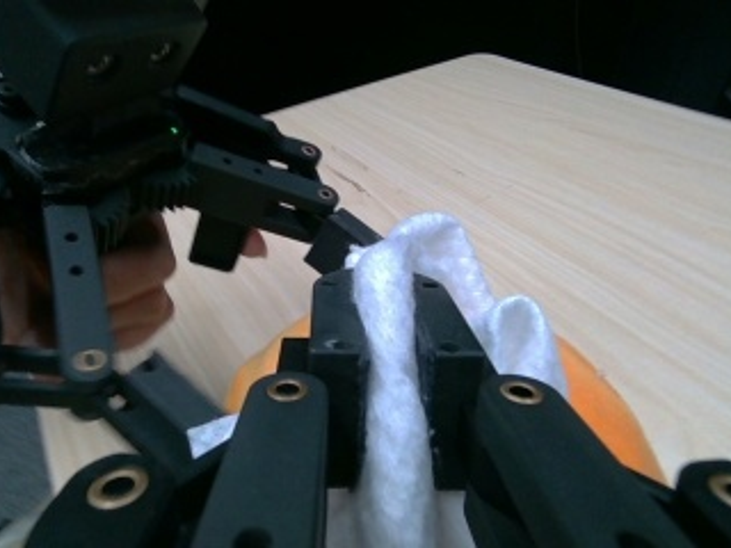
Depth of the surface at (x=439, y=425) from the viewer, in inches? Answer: 3.0 inches
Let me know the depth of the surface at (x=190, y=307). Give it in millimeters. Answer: 306 millimeters
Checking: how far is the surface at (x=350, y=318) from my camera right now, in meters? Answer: 0.086 meters
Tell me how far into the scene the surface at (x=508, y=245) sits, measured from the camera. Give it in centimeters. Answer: 34.6 centimeters
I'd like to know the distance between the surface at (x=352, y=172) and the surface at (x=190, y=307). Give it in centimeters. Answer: 19.4 centimeters
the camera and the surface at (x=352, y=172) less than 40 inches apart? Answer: Yes
